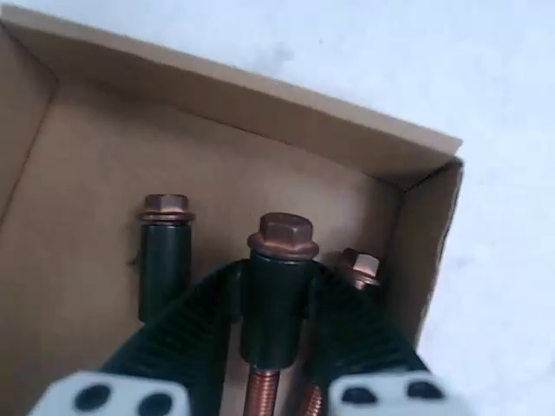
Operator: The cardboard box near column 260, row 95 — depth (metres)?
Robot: 0.123m
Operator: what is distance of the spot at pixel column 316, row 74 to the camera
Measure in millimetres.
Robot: 168mm
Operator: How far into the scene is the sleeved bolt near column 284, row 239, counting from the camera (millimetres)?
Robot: 114mm
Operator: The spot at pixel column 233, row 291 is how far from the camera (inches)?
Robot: 4.5in
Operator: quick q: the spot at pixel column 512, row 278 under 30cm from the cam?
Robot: yes
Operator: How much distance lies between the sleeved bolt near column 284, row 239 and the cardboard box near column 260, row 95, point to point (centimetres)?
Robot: 4.6cm
